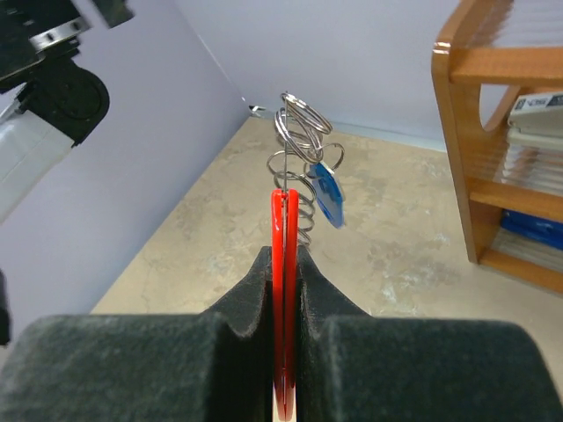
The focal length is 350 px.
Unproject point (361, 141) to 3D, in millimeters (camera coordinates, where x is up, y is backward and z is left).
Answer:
(137, -633, -137)

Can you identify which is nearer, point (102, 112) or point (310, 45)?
point (102, 112)

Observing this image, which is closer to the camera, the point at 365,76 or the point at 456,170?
the point at 456,170

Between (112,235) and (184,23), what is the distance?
0.48 m

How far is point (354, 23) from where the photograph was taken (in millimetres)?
489

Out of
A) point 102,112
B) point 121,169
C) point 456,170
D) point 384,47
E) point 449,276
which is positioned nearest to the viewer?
point 456,170

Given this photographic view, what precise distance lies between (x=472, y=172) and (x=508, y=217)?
0.529 ft

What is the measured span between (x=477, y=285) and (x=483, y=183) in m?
0.16

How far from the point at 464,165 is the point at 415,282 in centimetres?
21.2

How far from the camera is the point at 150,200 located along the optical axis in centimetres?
79.4

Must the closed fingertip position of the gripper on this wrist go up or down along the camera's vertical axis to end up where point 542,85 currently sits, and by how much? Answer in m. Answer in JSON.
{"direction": "up", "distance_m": 0.086}

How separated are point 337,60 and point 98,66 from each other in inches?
17.56

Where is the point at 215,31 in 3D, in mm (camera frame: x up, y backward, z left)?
(383, -711, 150)

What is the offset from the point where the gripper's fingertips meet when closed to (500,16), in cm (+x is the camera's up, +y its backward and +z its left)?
(15.1, -8.2, -14.6)

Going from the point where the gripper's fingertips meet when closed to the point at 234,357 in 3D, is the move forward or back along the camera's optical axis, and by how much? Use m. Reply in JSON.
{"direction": "back", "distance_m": 0.107}

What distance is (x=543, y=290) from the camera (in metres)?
0.38

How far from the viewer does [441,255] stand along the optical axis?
45.0 cm

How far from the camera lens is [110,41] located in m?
0.65

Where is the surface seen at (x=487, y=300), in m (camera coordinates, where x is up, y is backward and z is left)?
(-0.098, -0.396, -0.232)

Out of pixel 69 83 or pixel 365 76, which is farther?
pixel 365 76

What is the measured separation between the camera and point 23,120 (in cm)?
30.8

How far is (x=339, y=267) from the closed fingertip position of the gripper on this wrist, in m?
0.38

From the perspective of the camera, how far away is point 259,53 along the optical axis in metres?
0.68

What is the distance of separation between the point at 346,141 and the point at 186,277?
15.57 inches

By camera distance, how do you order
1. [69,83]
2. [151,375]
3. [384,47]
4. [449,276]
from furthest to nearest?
[384,47] > [449,276] > [69,83] > [151,375]

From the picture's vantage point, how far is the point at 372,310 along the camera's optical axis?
0.45 meters

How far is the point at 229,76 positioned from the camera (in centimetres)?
83.2
